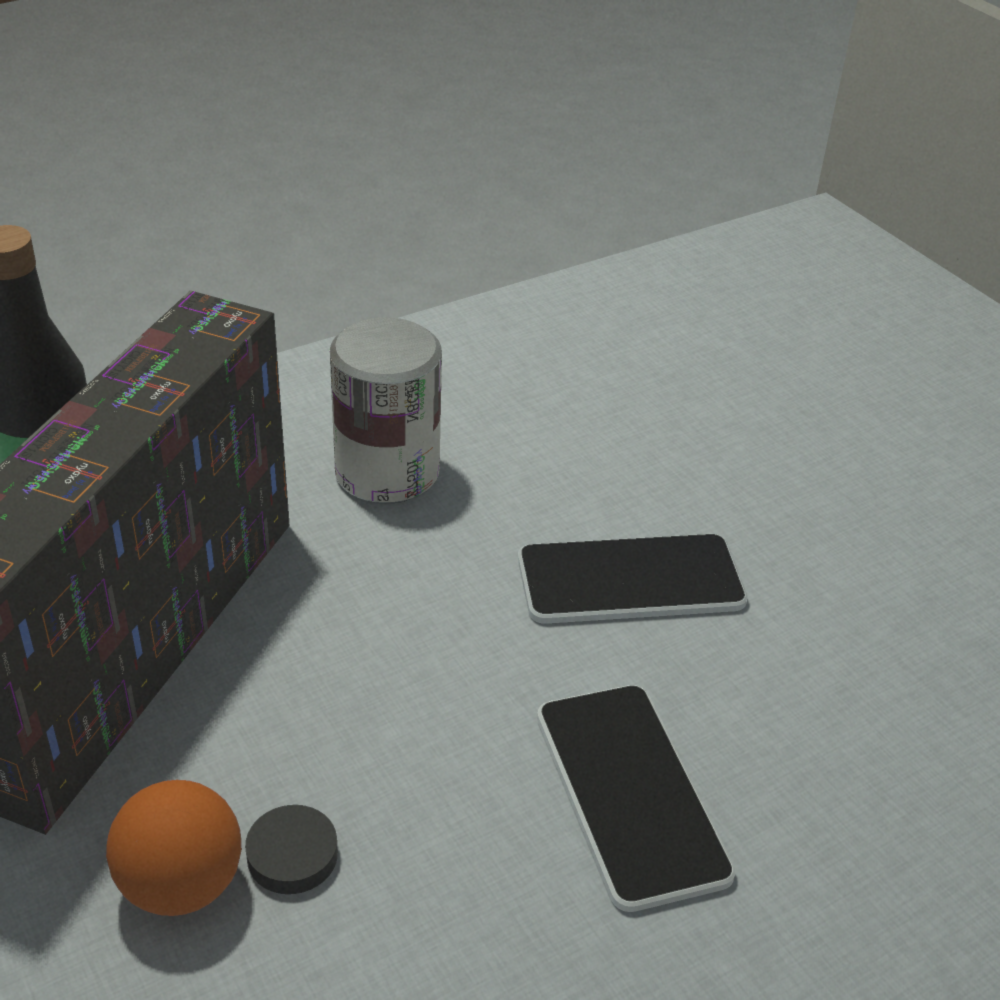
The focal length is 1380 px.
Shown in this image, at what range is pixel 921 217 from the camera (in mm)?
1238

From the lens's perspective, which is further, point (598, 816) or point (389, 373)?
point (389, 373)

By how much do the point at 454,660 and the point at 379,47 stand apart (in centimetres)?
282.6

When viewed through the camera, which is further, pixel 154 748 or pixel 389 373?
pixel 389 373

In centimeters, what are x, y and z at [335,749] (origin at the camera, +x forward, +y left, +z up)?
(79.3, 9.4, -14.3)

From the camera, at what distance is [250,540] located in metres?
0.882

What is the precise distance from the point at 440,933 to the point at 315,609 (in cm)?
24.5

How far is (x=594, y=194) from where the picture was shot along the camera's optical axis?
9.417 feet

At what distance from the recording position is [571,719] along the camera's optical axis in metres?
0.807

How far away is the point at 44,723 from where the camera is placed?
2.320ft

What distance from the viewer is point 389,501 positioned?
95.2 cm

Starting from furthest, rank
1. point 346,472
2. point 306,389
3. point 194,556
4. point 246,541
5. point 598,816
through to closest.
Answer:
1. point 306,389
2. point 346,472
3. point 246,541
4. point 194,556
5. point 598,816

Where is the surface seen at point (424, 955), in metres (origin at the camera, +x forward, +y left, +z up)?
(0.697, 0.038, -0.230)

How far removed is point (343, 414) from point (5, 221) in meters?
2.021

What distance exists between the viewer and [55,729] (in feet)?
2.359

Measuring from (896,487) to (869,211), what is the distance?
39.8 centimetres

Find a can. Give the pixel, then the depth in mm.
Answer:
[386,409], 900 mm

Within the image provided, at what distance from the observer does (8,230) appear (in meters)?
0.767
